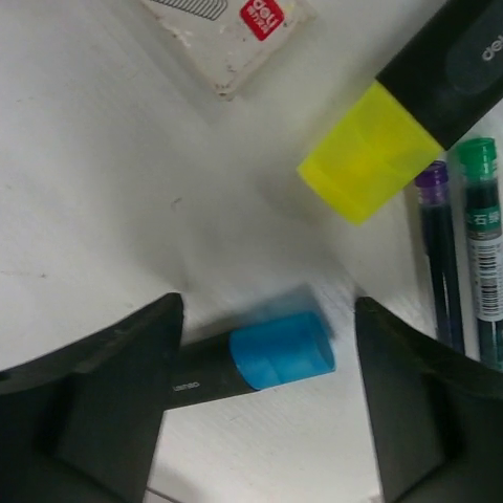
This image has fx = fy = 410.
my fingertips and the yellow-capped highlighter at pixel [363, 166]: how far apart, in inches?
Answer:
roughly 2.5 in
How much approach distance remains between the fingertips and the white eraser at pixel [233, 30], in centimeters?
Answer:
roughly 2.3 cm
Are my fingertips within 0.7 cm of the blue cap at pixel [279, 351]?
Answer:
no
